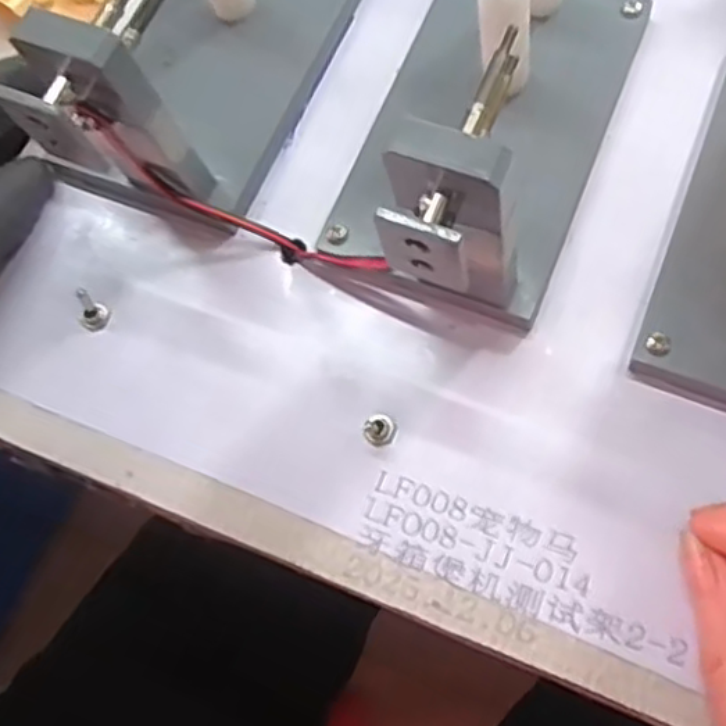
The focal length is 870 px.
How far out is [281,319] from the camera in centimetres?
26.8

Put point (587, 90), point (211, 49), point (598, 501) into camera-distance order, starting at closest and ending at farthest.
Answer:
point (598, 501)
point (587, 90)
point (211, 49)

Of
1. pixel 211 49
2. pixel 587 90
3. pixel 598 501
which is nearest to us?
pixel 598 501

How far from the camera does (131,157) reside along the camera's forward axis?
24.6 centimetres

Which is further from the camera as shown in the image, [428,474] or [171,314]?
[171,314]

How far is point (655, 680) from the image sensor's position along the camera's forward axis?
22.1 centimetres

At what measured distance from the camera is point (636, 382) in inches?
9.61

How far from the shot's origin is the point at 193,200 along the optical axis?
262 mm

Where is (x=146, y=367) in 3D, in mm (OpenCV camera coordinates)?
(-65, 0, 272)

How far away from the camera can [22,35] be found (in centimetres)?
21.2

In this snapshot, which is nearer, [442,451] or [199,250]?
[442,451]

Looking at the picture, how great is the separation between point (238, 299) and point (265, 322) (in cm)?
1.3

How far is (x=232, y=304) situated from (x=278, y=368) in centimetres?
2.7

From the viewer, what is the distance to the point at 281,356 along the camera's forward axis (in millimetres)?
266

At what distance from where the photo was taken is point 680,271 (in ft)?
0.797

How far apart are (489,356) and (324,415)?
0.167 feet

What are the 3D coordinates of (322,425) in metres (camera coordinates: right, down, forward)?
(-0.011, 0.017, 0.254)

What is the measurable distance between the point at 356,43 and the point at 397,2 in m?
0.022

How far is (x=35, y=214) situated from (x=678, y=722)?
23.9cm

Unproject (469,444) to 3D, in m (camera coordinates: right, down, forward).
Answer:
(0.031, 0.022, 0.246)

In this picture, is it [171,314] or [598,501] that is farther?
[171,314]

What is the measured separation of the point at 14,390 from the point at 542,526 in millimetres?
161

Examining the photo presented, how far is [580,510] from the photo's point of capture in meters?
0.235
